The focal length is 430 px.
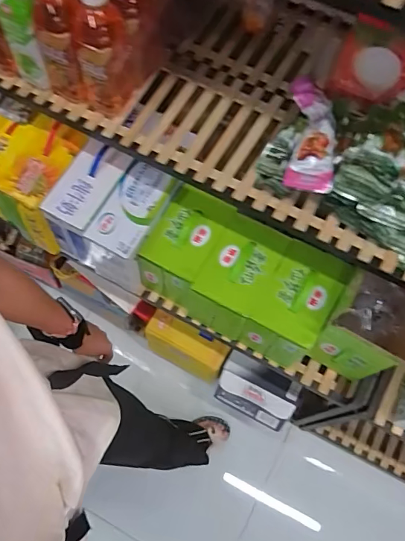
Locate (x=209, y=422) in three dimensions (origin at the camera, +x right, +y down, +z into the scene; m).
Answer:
(0.022, 0.493, 1.333)

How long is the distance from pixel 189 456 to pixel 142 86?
95.0 cm

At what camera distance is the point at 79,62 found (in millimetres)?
771

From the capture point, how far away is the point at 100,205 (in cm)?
92.9

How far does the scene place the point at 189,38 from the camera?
964 millimetres

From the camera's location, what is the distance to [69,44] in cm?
75.0

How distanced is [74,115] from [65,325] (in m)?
0.465

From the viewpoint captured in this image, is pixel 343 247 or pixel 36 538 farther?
pixel 343 247

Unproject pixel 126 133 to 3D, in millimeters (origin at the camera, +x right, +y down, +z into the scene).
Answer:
(-152, -260, 860)

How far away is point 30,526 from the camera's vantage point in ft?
1.116

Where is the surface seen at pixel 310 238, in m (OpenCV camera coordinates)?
(0.193, -0.052, 0.819)

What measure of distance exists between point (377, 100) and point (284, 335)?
0.478 m

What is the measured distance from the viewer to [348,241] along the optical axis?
79.9cm

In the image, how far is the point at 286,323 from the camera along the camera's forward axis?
877mm

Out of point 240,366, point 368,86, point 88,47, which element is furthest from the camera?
point 240,366

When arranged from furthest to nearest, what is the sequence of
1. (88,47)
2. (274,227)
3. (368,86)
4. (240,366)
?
(240,366)
(274,227)
(368,86)
(88,47)

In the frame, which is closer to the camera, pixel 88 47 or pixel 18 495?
pixel 18 495

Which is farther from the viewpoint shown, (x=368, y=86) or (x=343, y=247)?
(x=368, y=86)

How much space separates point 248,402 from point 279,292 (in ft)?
1.431

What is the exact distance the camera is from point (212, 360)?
3.916 ft

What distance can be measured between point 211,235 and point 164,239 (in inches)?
4.06

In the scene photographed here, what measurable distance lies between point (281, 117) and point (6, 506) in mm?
835

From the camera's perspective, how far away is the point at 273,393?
3.910 ft
